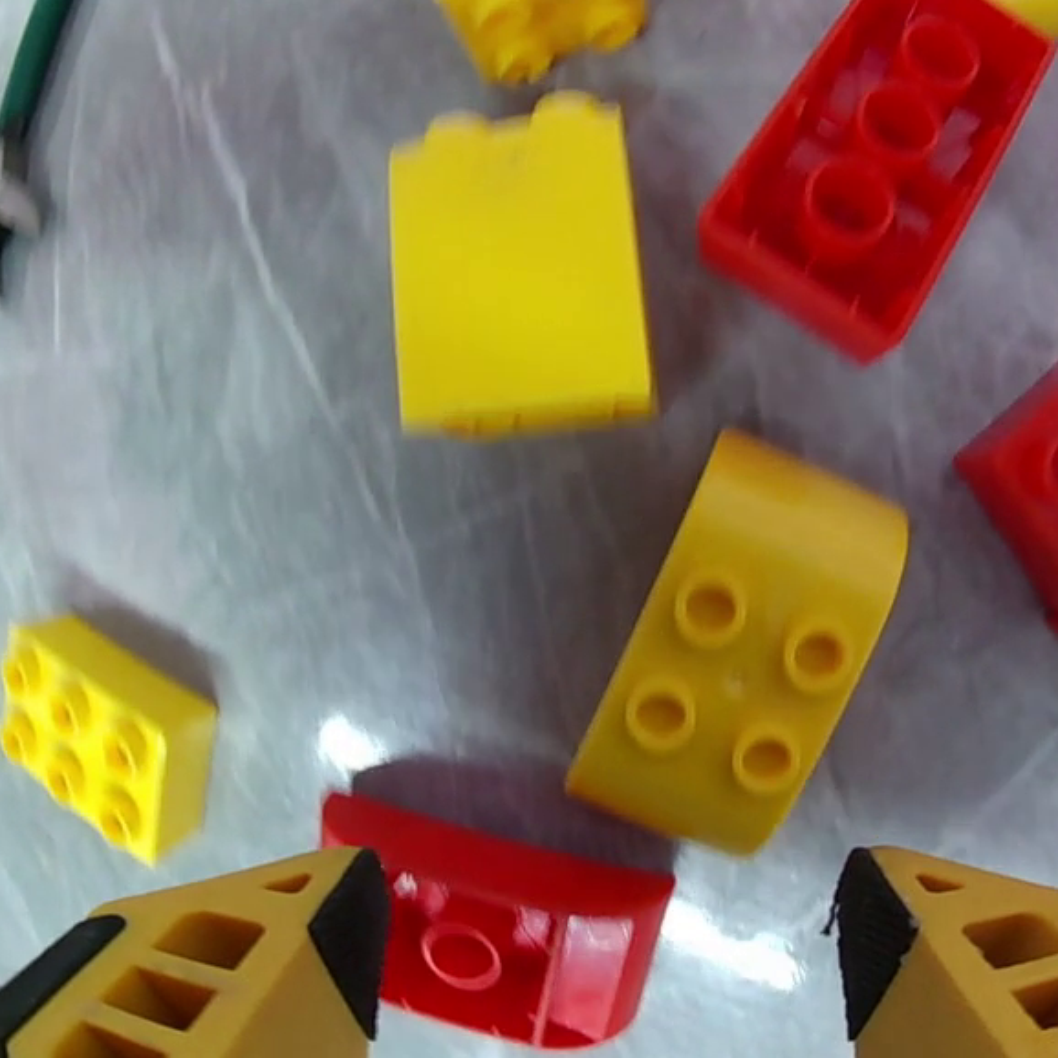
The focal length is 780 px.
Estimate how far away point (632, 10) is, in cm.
10.8
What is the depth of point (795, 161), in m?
0.10
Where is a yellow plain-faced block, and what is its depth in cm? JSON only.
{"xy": [522, 268], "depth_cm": 9.2}
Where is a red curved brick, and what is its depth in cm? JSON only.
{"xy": [495, 934], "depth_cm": 10.9}
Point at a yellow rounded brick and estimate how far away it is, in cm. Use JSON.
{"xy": [742, 650], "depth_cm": 10.2}
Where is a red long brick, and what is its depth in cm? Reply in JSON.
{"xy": [879, 149], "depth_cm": 9.4}
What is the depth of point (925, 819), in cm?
11.9
